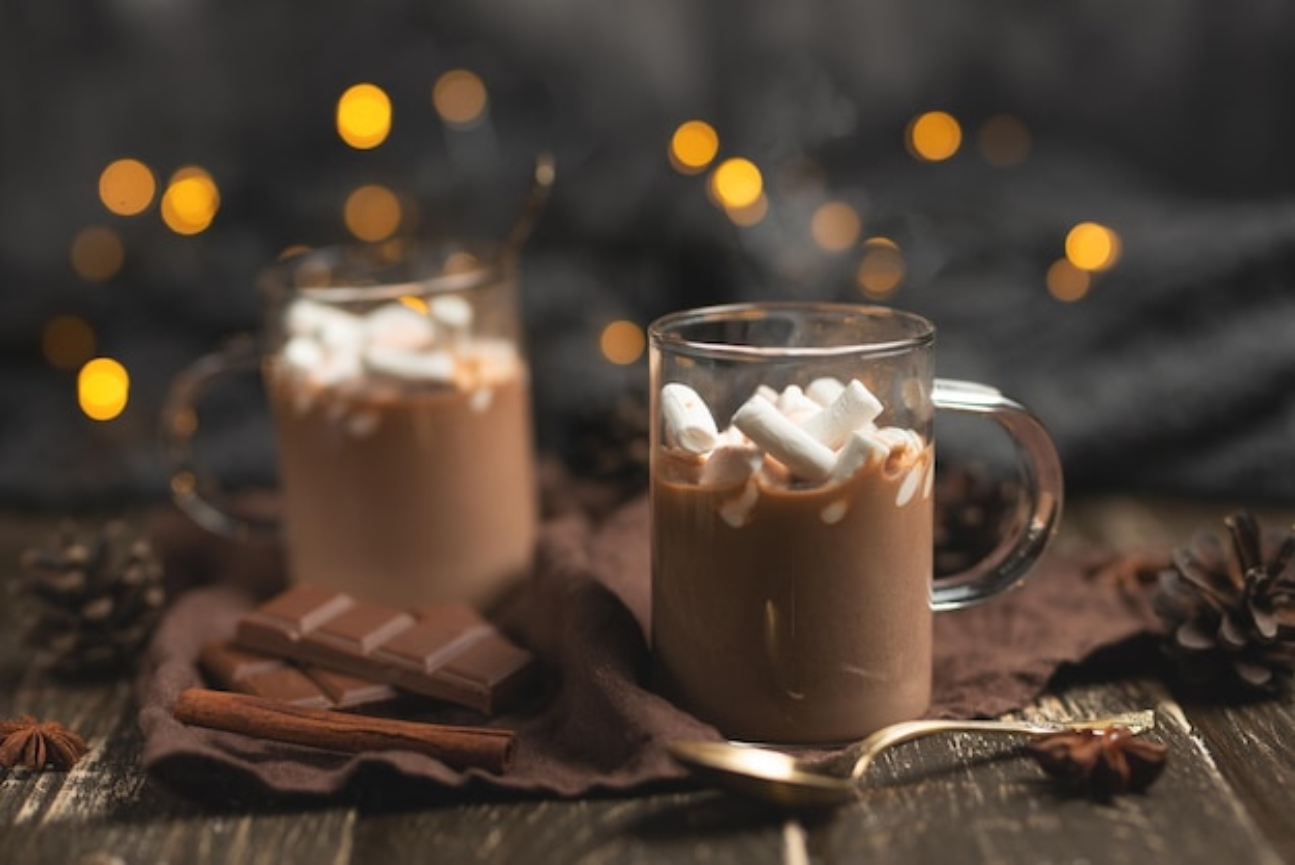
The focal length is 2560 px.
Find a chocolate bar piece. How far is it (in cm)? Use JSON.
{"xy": [394, 646], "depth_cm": 69.8}
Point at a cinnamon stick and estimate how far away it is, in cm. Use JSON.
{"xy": [346, 729], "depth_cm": 65.7}
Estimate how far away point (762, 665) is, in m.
0.645
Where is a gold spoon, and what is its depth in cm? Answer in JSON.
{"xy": [857, 760], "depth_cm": 62.7}
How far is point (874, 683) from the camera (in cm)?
65.3
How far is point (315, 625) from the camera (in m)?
0.711
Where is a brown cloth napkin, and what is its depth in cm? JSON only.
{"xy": [605, 673], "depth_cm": 66.5}
